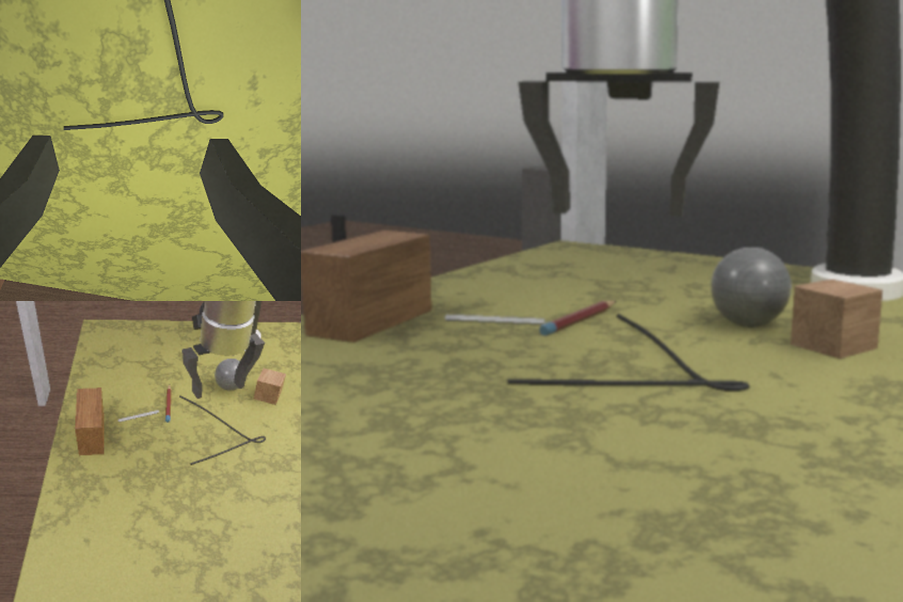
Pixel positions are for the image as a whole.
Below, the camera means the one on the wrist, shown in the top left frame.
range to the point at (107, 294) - 49.7 cm
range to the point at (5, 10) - 14.7 cm
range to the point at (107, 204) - 30.1 cm
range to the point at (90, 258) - 39.4 cm
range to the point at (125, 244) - 37.0 cm
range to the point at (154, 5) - 15.8 cm
